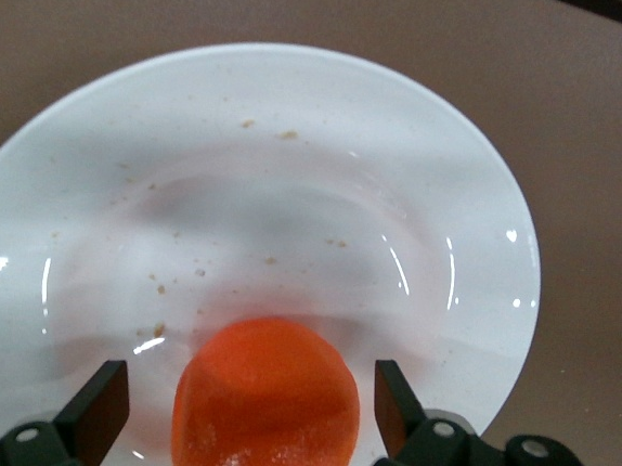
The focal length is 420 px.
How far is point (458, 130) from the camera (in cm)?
14.4
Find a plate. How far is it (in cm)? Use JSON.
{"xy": [26, 218], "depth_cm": 13.9}
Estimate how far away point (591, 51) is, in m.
0.17
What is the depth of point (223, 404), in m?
0.14
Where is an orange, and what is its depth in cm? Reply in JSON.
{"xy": [266, 393], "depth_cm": 14.1}
